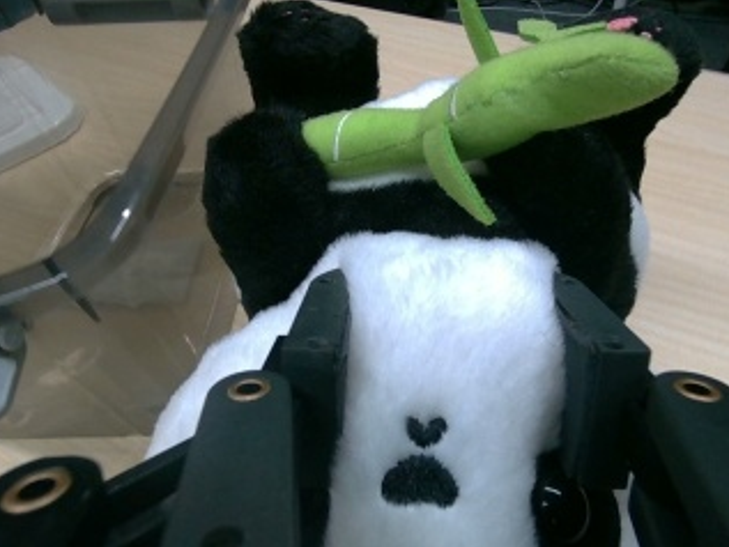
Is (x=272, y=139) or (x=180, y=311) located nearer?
(x=272, y=139)

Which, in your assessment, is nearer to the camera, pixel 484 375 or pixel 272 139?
pixel 484 375

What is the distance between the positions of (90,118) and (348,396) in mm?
435

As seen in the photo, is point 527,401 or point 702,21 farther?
point 702,21

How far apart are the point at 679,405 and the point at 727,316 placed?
244 millimetres

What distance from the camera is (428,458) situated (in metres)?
0.078

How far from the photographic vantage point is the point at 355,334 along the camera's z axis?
85mm

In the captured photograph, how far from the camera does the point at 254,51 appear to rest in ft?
0.448

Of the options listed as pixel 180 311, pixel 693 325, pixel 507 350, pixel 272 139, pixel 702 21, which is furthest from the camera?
pixel 702 21

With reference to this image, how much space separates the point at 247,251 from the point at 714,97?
0.433m

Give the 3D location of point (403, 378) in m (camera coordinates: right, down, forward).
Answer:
(0.006, 0.017, 0.080)

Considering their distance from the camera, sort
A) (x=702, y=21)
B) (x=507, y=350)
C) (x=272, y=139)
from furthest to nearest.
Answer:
1. (x=702, y=21)
2. (x=272, y=139)
3. (x=507, y=350)

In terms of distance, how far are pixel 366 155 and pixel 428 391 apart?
4.9 centimetres

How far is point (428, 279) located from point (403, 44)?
1.463 ft

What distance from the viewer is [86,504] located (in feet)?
0.179

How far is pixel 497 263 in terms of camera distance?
0.280 ft

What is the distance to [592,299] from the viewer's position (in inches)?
3.24

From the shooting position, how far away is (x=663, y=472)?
60 mm

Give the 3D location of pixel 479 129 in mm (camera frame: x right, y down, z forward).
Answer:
(20, -24, 83)

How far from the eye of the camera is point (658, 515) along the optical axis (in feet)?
0.194

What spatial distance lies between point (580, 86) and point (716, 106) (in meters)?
0.405

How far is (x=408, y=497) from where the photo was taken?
7.7 cm

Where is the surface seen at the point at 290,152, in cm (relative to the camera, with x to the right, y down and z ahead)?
(-1.4, -2.4, 10.1)
